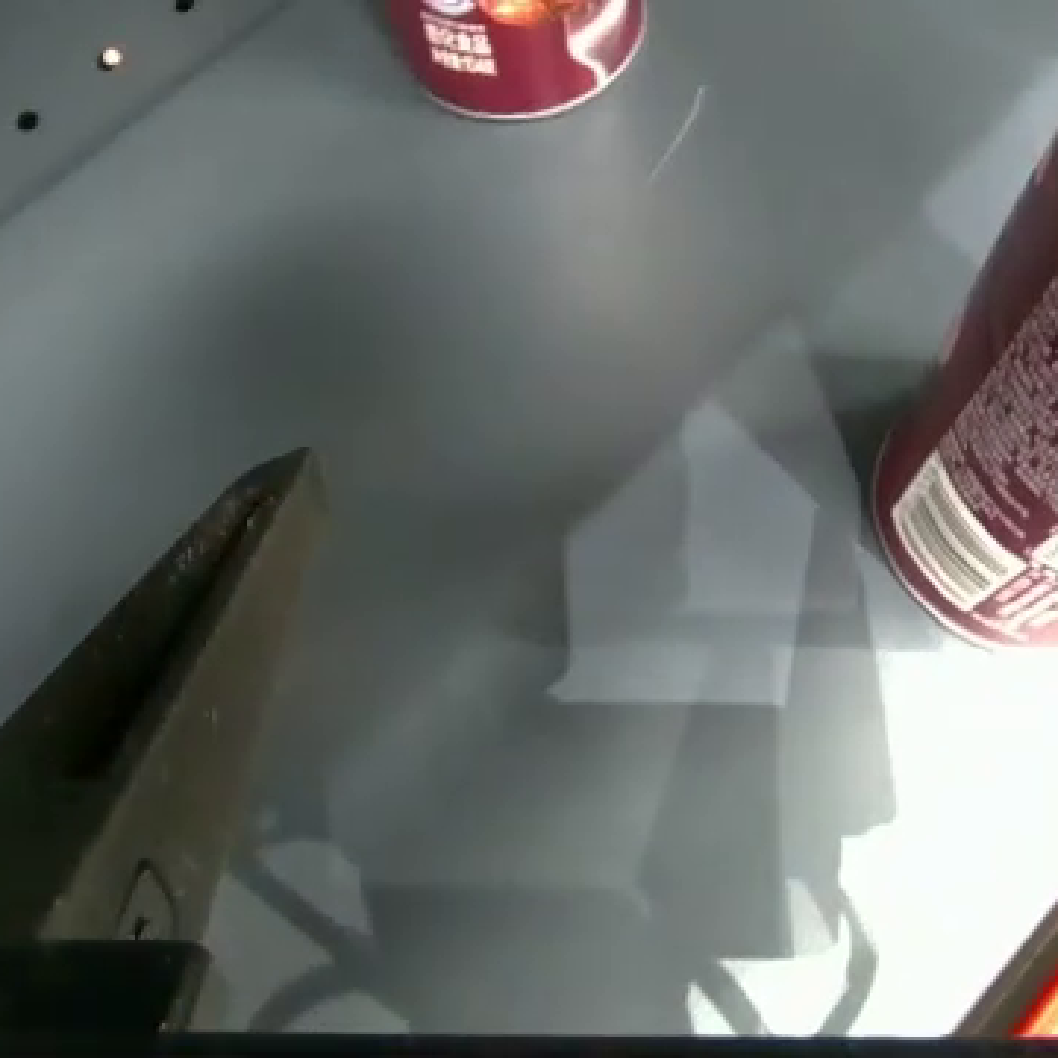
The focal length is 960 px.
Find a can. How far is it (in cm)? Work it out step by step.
Pixel: (512, 60)
Endpoints: (407, 60), (630, 60)
Apparent span = 630 - 407 = 223 px
Real span ~ 5.5 cm
Distance = focal length * real span / apparent span = 960 * 5.5 / 223 = 23.7 cm
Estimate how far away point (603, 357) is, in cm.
21.9
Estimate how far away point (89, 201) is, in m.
0.24
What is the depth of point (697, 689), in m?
0.19
